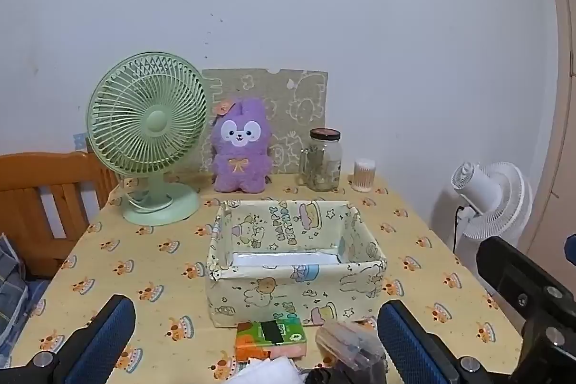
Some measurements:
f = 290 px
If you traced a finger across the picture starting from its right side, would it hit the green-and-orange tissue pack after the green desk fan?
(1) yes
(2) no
(2)
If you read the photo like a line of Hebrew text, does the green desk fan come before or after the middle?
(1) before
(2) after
(2)
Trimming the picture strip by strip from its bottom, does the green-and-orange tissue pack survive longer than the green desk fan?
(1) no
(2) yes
(1)
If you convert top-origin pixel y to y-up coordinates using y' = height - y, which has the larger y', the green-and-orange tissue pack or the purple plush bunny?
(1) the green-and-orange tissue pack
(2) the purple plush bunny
(2)
